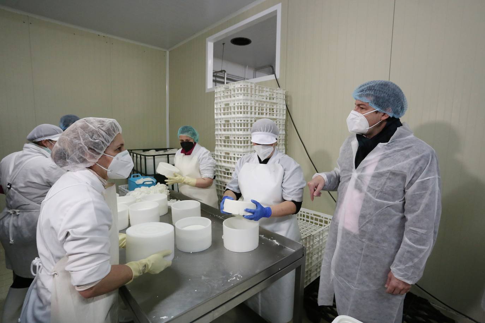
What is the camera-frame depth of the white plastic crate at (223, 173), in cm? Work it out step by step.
Edges: (216, 165), (235, 168)
Actual span parallel to the image plane ≈ 19.7 cm
Apparent span = √((235 − 216)² + (168 − 165)²) = 19 px
Focal length ≈ 240 px
Distance = focal length × actual span ÷ apparent span = 240 × 19.7 ÷ 19 = 248.8 cm
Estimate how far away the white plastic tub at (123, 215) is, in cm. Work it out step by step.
Edges: (122, 203), (123, 230)
Actual span parallel to the image plane ≈ 15.1 cm
Apparent span = √((123 − 122)² + (230 − 203)²) = 27 px
Distance = focal length × actual span ÷ apparent span = 240 × 15.1 ÷ 27 = 134.2 cm
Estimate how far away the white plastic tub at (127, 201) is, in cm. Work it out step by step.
Edges: (117, 201), (136, 201)
Actual span parallel to the image plane ≈ 12.6 cm
Apparent span = 136 − 117 = 19 px
Distance = focal length × actual span ÷ apparent span = 240 × 12.6 ÷ 19 = 159.2 cm
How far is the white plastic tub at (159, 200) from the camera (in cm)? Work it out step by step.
Edges: (141, 200), (168, 200)
Actual span parallel to the image plane ≈ 17.9 cm
Apparent span = 168 − 141 = 27 px
Distance = focal length × actual span ÷ apparent span = 240 × 17.9 ÷ 27 = 159.1 cm
